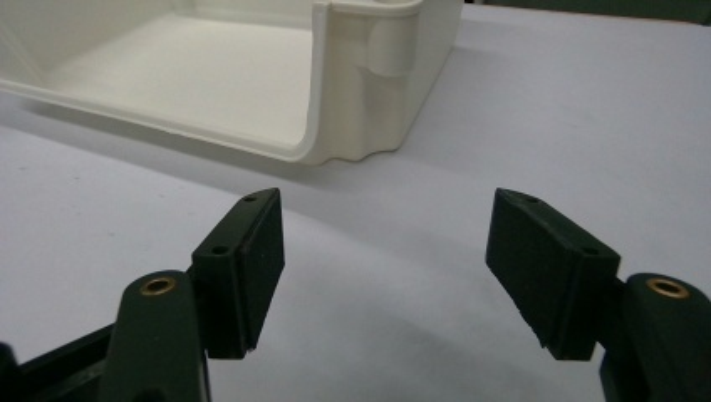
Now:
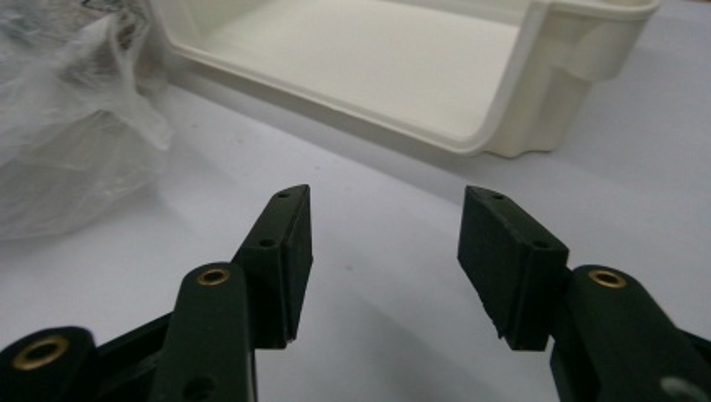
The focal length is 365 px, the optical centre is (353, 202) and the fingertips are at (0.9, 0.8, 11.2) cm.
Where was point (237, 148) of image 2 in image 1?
[72, 186]
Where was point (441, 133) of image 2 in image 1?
[273, 143]
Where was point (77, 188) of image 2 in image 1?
out of view
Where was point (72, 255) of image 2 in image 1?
out of view
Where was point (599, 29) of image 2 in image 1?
[378, 26]
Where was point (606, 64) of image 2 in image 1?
[396, 59]
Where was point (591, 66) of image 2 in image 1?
[384, 62]
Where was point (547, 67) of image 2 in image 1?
[354, 68]
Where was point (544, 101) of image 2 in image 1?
[364, 101]
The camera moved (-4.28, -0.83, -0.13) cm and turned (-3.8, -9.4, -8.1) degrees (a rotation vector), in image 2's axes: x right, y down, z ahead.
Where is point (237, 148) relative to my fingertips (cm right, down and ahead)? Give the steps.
Same point in image 1: (72, 186)
Lens distortion: small
Corrected for the turn = (72, 186) rotated by (3.8, 9.4, 8.1) degrees = (161, 133)
Shift in x = 161 - 237 = -76 px
Pixels from centre = 161 - 353 = -192 px
Depth = (focal length * move right - pixels from centre * move ahead) / shift = (365 * (-4.28) - (-192) * (-0.13)) / (-76) = (-1562.2 - 24.96) / (-76) = -1587.16 / (-76) = 20.9 cm
Right of the camera = (x - centre x) * depth / focal length = (237 - 353) * 20.9 / 365 = -6.6 cm
Down from the camera = (y - centre y) * depth / focal length = (148 - 202) * 20.9 / 365 = -3.1 cm
Offset = (right, down, depth) - fingertips = (-6.6, -3.1, 20.9) - (0.9, 0.8, 11.2) = (-7.5, -3.9, 9.7) cm
Is that point where the fingertips would close? no
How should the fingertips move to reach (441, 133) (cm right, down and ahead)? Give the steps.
Same point in image 1: (273, 143)
Lens distortion: small
Corrected for the turn = (273, 143) rotated by (3.8, 9.4, 8.1) degrees = (344, 113)
Shift in x = 344 - 441 = -97 px
Pixels from centre = 344 - 353 = -9 px
Depth = (focal length * move right - pixels from centre * move ahead) / shift = (365 * (-4.28) - (-9) * (-0.13)) / (-97) = (-1562.2 - 1.17) / (-97) = -1563.37 / (-97) = 16.1 cm
Right of the camera = (x - centre x) * depth / focal length = (441 - 353) * 16.1 / 365 = 3.9 cm
Down from the camera = (y - centre y) * depth / focal length = (133 - 202) * 16.1 / 365 = -3.0 cm
Offset = (right, down, depth) - fingertips = (3.9, -3.0, 16.1) - (0.9, 0.8, 11.2) = (3.0, -3.8, 4.9) cm
Is that point where the fingertips would close? no
